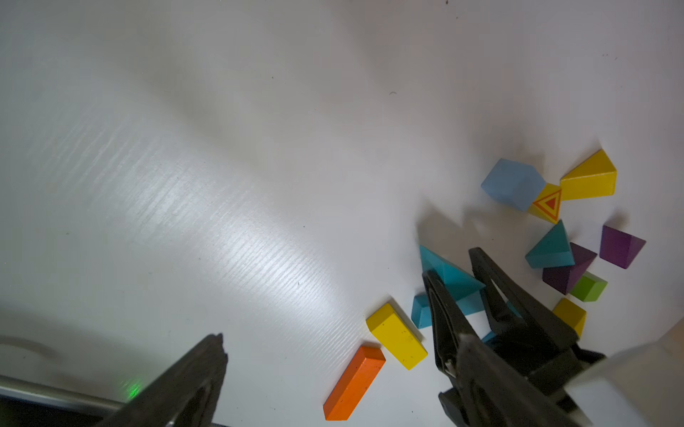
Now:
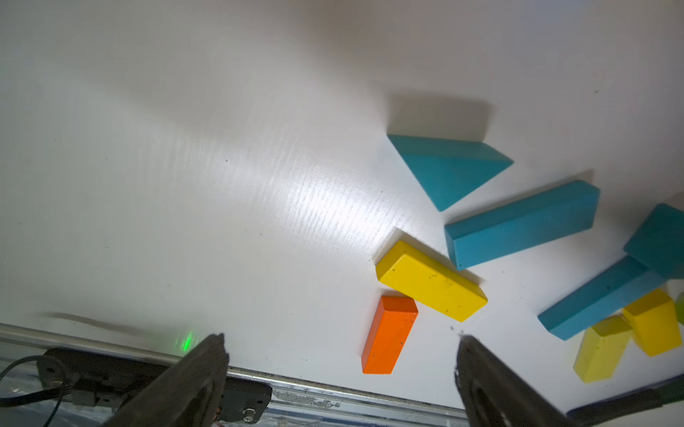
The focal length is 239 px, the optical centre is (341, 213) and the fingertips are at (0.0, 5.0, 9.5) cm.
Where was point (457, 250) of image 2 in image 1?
[422, 315]
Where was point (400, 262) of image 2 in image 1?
[389, 319]
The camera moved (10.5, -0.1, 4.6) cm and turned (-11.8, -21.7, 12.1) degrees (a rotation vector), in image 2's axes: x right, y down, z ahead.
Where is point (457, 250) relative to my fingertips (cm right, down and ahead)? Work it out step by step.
Same point in image 1: (422, 315)
Lens distortion: small
Corrected for the turn = (422, 315) rotated by (11.8, 21.7, -12.1) degrees = (554, 246)
Parallax in x = 554 - 457 = 97 px
Pixels from centre = 554 - 341 = 213 px
Depth = (focal length * move right - pixels from centre * move ahead) / parallax = (239 * 10.5 - 213 * 4.6) / 97 = (2509.5 - 979.8) / 97 = 1529.7 / 97 = 15.8 cm
Right of the camera = (x - centre x) * depth / focal length = (457 - 341) * 15.8 / 239 = 7.7 cm
Down from the camera = (y - centre y) * depth / focal length = (250 - 213) * 15.8 / 239 = 2.4 cm
From the fingertips = (right, down, depth) - fingertips = (7.7, 2.4, 15.8) - (0.0, 5.0, 9.5) = (7.7, -2.6, 6.3) cm
Is that point where the fingertips would close? no
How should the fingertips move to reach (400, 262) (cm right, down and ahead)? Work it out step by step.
Same point in image 1: (389, 319)
Lens distortion: small
Corrected for the turn = (389, 319) rotated by (11.8, 21.7, -12.1) degrees = (509, 254)
Parallax in x = 509 - 400 = 109 px
Pixels from centre = 509 - 341 = 168 px
Depth = (focal length * move right - pixels from centre * move ahead) / parallax = (239 * 10.5 - 168 * 4.6) / 109 = (2509.5 - 772.8) / 109 = 1736.7 / 109 = 15.9 cm
Right of the camera ~ 4.0 cm
Down from the camera ~ 3.1 cm
From the fingertips = (right, down, depth) - fingertips = (4.0, 3.1, 15.9) - (0.0, 5.0, 9.5) = (4.0, -1.9, 6.4) cm
Is that point where the fingertips would close? no
